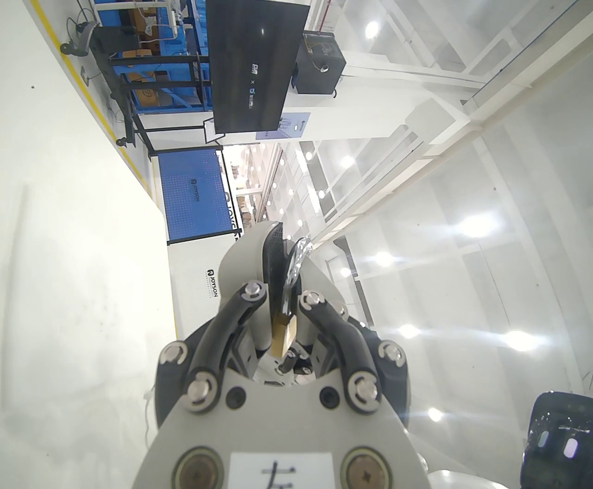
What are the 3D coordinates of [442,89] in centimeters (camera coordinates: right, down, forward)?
(297.8, -297.9, 401.5)

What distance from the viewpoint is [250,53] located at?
190.8 centimetres

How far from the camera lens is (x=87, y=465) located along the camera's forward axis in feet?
0.668

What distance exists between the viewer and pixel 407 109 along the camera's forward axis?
13.166ft

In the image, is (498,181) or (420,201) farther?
(420,201)

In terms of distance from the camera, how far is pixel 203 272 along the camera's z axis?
3.246 metres

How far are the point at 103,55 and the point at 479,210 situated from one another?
22.956 feet

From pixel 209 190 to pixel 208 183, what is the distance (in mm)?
130

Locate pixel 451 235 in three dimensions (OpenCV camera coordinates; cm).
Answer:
(428.2, -24.5, 563.3)

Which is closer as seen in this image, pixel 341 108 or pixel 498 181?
pixel 341 108

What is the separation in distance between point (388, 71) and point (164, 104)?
367.7 centimetres

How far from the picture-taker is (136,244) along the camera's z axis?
46.3 cm

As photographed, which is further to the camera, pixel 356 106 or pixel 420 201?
pixel 420 201

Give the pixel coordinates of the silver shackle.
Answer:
(295, 267)

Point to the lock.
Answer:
(282,336)

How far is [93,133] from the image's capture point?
0.338 m

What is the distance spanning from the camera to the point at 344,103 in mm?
3440

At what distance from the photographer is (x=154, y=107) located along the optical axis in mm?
2694

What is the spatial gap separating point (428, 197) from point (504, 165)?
5.874 ft
